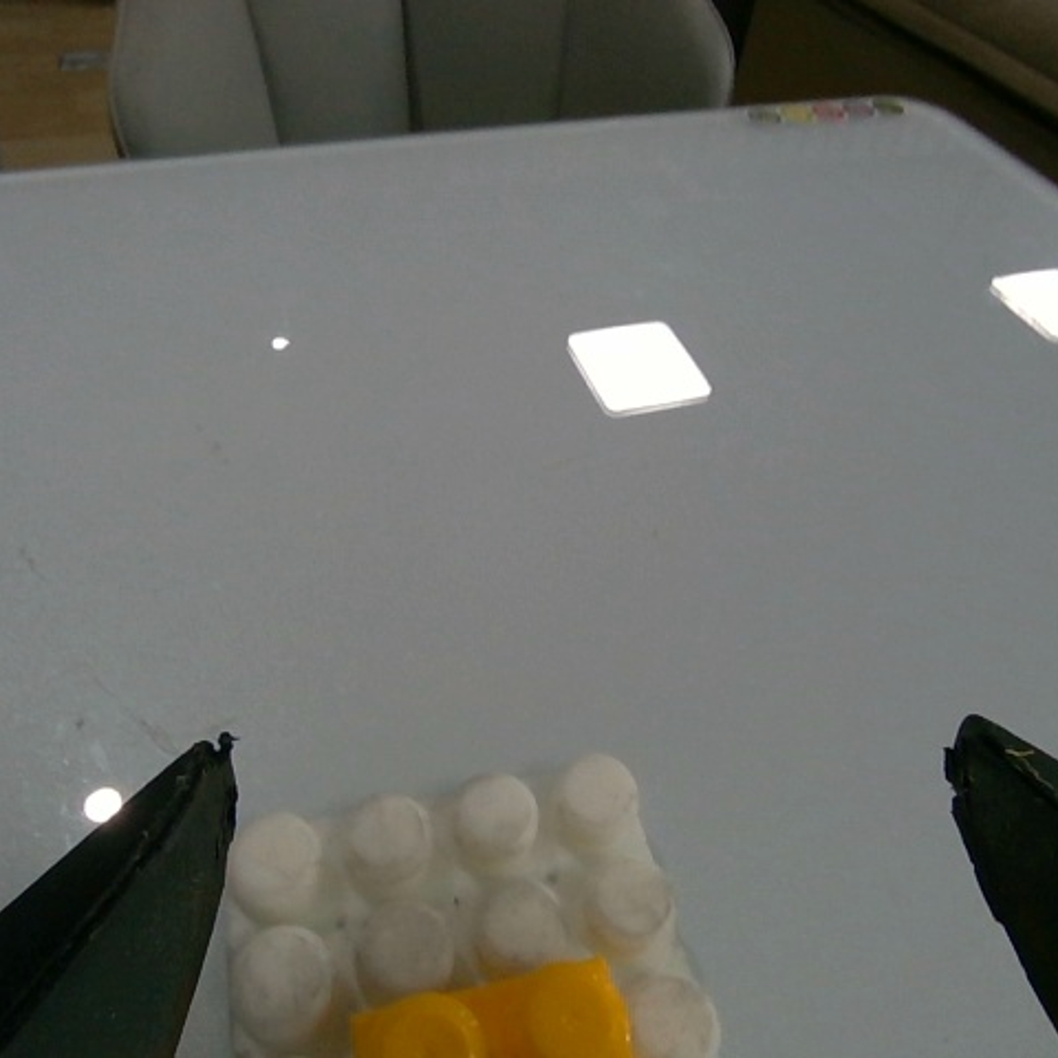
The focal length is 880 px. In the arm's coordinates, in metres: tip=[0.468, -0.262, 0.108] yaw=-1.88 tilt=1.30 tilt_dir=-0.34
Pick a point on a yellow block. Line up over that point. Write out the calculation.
Yellow block: pixel (490, 1019)
Spot straight below the gripper: (454, 1029)
Error right in the image ~ 0.008 m
Error up in the image ~ 0.004 m
Image right, in the arm's axes = (cos(yaw), sin(yaw)) = (cos(-1.88), sin(-1.88)) = (-0.304, -0.953)
Image up, in the arm's axes = (-sin(yaw), cos(yaw)) = (0.953, -0.304)
Move = error right * image right + error up * image up = 0.008 * (-0.304, -0.953) + 0.004 * (0.953, -0.304) = (0.001, -0.009) m
Target = tip + move = (0.468, -0.262) + (0.001, -0.009) = (0.469, -0.271) m
Distance to move = sqrt(0.001**2 + (-0.009)**2) = 0.009 m
Lined up already (within 0.02 m)? 0.009 < 0.02, so yes
